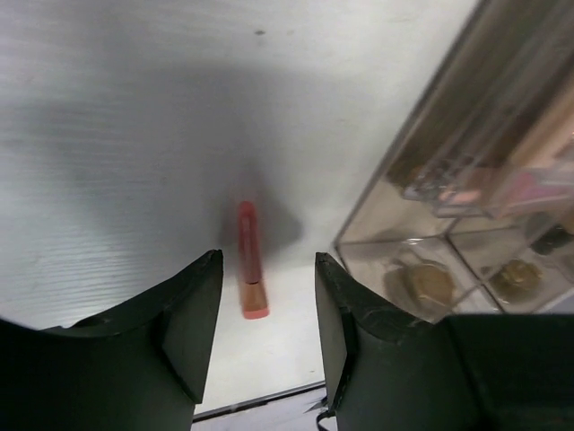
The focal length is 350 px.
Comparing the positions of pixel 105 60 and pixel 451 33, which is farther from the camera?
pixel 451 33

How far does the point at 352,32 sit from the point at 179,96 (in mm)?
51

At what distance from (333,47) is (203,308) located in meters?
0.09

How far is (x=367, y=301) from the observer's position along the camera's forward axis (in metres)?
0.09

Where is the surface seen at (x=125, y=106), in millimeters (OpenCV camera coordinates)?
(-41, -30, 92)

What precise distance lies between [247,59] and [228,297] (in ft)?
0.41

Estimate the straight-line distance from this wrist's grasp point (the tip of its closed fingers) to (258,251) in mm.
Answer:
10

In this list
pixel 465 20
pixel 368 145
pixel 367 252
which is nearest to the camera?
pixel 465 20

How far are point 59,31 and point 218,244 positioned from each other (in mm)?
92

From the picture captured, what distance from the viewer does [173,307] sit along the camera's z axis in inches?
3.36

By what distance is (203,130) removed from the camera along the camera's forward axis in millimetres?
105

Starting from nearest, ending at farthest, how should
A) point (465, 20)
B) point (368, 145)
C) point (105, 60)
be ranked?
point (105, 60)
point (465, 20)
point (368, 145)

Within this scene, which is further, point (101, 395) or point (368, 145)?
point (368, 145)

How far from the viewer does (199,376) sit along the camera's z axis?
4.37 inches

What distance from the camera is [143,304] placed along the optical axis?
8.7 centimetres

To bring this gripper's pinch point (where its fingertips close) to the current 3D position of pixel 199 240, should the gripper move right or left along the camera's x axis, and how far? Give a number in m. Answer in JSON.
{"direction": "left", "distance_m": 0.027}

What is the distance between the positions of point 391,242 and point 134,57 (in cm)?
15.1

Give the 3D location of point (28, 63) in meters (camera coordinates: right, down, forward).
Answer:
(-0.056, -0.035, 0.078)

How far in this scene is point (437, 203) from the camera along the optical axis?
0.14 metres

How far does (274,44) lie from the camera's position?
0.09 metres

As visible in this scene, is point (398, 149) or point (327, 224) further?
point (327, 224)

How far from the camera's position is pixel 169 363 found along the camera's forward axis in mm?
81

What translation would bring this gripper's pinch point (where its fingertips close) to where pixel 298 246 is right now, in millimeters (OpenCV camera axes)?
(14, -4, 19)

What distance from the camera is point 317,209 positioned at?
0.499 ft

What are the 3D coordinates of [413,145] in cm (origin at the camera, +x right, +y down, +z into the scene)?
(5.2, -2.9, 13.8)

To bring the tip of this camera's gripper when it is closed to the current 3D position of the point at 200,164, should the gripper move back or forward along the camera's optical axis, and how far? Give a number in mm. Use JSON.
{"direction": "back", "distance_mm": 35}

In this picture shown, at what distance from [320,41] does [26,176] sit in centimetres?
9.0
